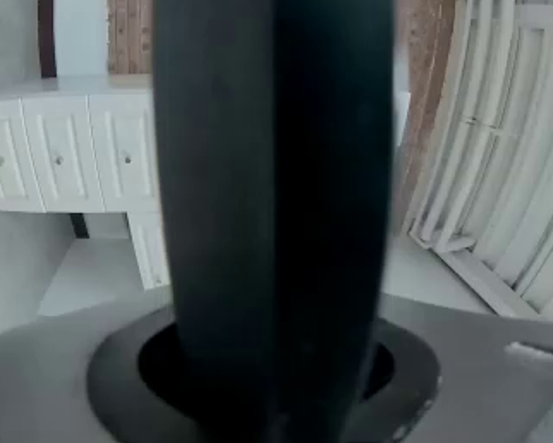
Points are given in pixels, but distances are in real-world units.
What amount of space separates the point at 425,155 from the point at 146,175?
78.78 inches

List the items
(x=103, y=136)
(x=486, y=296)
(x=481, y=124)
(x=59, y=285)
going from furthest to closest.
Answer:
(x=486, y=296), (x=481, y=124), (x=59, y=285), (x=103, y=136)

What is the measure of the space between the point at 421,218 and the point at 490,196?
0.583m

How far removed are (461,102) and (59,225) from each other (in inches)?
106.30

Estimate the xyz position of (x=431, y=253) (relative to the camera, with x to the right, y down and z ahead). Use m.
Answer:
(1.391, 0.339, 2.216)

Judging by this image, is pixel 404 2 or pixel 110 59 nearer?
pixel 110 59

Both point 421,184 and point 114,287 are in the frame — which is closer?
point 114,287

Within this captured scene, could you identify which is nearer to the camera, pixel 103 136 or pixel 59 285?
pixel 103 136

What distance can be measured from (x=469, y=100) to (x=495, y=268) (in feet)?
4.370

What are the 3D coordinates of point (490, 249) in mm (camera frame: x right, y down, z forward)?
(1711, 320, 1824)

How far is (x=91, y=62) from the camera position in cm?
89.9

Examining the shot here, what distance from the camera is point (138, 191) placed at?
737mm

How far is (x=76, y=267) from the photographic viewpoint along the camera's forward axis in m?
1.230

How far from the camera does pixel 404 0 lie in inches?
44.32

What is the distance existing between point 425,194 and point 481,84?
94.6 centimetres

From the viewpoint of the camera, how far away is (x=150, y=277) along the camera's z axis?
0.942 meters

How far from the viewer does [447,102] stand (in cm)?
156.4

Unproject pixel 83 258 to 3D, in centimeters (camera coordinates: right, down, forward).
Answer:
(-107.5, 26.3, 128.8)

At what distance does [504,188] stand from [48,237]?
2937 millimetres

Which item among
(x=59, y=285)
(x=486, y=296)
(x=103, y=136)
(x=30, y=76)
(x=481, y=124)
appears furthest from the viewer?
(x=486, y=296)

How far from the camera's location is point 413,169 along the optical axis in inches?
75.86

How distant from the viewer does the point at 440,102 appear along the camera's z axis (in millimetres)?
1628

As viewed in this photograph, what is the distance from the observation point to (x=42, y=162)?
602mm
